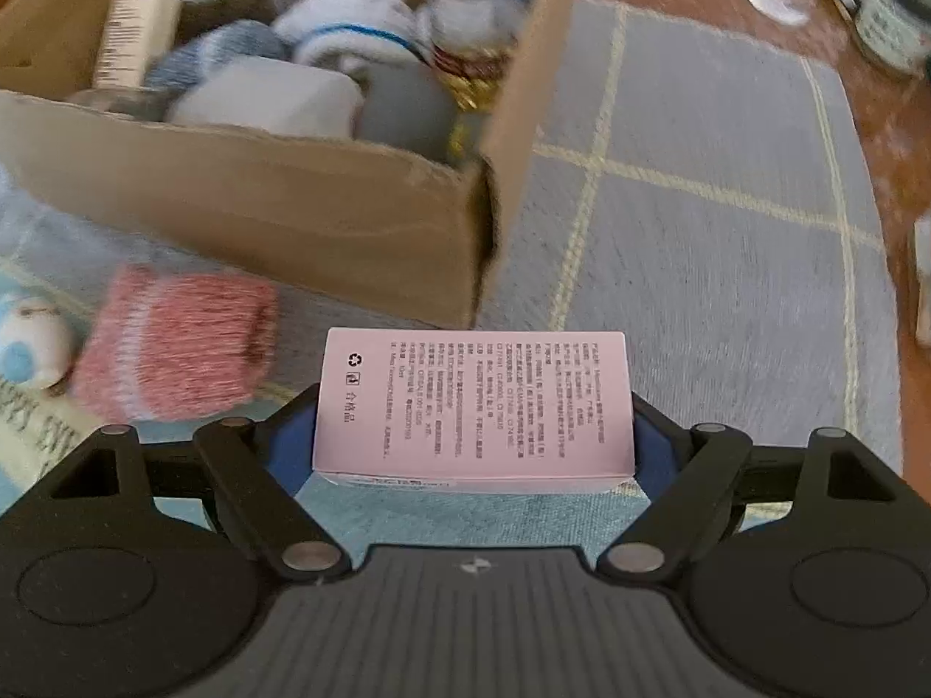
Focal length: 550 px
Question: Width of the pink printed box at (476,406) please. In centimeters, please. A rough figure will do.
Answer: Maybe 3cm.

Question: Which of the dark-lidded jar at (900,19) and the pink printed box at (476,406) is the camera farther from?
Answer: The dark-lidded jar, I'd say.

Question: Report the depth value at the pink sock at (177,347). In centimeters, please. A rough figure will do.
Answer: I'd say 18cm.

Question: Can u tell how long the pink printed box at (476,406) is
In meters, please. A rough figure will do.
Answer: It's about 0.07m long.

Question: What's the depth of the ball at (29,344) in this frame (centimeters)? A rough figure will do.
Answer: I'd say 17cm.

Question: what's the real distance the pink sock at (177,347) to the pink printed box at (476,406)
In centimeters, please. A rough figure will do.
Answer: Roughly 12cm.

